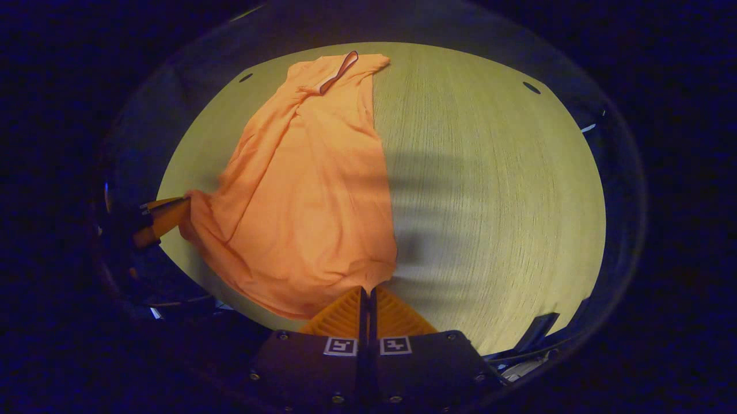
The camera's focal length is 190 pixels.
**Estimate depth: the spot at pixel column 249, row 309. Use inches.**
7.4 in

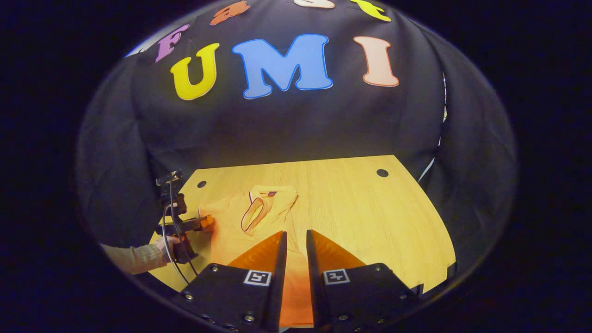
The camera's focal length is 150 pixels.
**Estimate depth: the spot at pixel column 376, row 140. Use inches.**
25.0 in

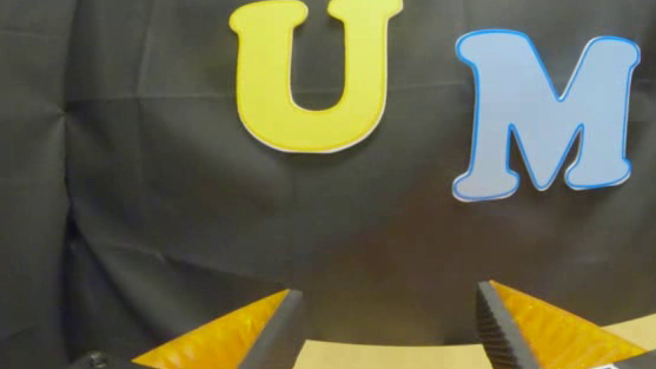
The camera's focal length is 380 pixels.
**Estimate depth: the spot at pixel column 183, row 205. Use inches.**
29.3 in

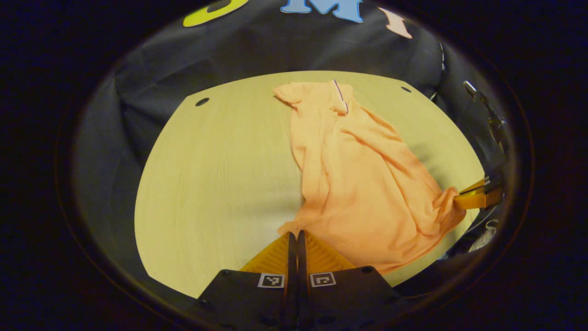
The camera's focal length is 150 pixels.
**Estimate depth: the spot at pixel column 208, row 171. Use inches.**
9.4 in

